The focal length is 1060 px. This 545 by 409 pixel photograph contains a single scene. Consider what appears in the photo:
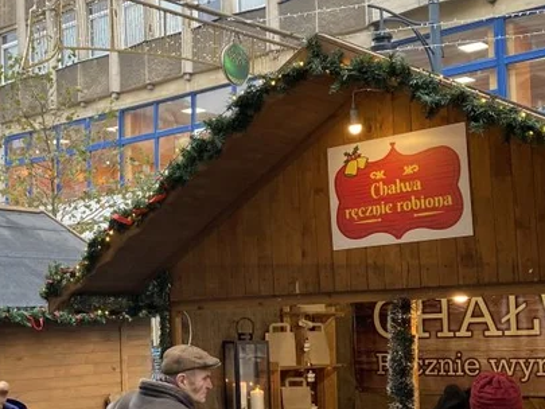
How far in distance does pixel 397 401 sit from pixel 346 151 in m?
1.37

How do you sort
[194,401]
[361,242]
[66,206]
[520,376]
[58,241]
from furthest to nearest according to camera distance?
[66,206] > [58,241] > [520,376] > [361,242] > [194,401]

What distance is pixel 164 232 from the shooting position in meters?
6.24

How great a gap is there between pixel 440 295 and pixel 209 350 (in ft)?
6.87

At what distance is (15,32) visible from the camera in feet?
96.5

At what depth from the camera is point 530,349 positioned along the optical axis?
24.1 ft

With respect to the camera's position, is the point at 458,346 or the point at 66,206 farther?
the point at 66,206

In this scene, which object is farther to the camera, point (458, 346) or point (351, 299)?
point (458, 346)

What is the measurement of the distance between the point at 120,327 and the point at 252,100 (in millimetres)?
4532

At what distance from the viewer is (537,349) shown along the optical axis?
733cm

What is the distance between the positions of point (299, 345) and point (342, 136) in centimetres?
224

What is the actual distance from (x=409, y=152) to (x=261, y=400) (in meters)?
2.37

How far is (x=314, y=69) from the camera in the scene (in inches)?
208

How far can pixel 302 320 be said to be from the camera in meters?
7.80

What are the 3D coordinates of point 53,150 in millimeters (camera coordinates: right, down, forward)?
(-4745, -1188, 22773)

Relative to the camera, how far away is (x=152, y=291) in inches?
260

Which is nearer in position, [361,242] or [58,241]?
[361,242]

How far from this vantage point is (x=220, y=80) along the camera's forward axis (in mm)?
24454

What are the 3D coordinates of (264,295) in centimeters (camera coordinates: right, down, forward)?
(-5, 52, 614)

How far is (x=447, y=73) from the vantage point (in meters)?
21.6

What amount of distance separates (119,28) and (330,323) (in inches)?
722

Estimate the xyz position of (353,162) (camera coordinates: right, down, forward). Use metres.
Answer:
(0.42, -0.22, 5.82)

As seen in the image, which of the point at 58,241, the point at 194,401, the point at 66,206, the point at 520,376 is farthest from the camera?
the point at 66,206
